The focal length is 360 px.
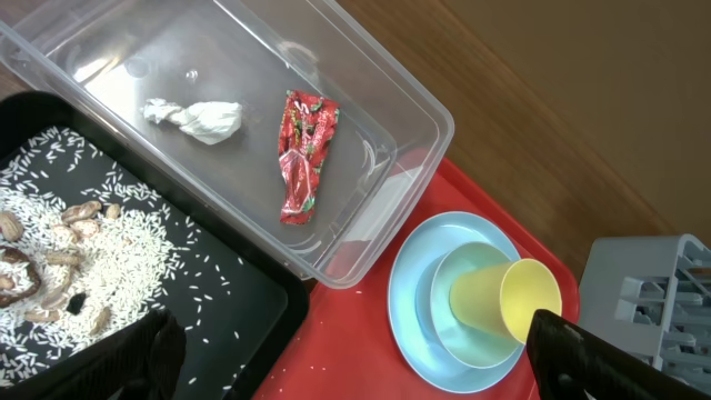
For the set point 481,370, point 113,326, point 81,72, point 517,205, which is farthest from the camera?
point 517,205

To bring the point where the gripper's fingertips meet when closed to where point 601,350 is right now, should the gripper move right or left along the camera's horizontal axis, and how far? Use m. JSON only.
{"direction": "right", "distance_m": 0.049}

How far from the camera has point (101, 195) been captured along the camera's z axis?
290mm

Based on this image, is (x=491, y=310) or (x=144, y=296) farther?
(x=491, y=310)

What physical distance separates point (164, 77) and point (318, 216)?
19.2 cm

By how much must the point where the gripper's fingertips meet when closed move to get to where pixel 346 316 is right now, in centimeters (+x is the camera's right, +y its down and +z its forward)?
(-0.9, 7.7, 25.2)

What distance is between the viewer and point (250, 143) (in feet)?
1.13

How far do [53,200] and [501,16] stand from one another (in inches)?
21.27

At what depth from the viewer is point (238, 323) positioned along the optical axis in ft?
1.02

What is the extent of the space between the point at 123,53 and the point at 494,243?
16.87 inches

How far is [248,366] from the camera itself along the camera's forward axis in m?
0.30

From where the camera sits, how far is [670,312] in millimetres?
380

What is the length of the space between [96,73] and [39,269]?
0.552 feet

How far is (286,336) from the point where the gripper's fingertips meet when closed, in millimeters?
234

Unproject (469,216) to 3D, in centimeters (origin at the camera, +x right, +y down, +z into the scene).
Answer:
(12.8, 1.7, 40.9)

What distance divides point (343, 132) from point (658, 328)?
1.272 ft

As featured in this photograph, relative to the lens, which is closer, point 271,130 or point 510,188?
point 271,130

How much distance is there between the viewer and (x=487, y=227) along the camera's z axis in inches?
16.46

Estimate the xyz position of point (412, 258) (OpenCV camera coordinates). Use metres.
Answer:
(0.060, 0.061, 0.385)

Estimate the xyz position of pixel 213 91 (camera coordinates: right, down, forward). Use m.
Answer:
(-0.136, -0.104, 0.344)

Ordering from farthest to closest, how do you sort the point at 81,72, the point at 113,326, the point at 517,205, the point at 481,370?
the point at 517,205 → the point at 481,370 → the point at 81,72 → the point at 113,326

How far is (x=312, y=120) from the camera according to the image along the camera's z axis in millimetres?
363

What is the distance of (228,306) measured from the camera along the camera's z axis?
0.31 meters

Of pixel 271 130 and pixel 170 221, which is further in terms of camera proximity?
pixel 271 130

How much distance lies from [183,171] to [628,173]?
625 mm

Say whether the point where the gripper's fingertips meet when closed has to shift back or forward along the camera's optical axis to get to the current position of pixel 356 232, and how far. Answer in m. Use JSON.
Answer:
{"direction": "forward", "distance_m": 0.231}

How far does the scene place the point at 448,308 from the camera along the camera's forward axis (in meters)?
0.39
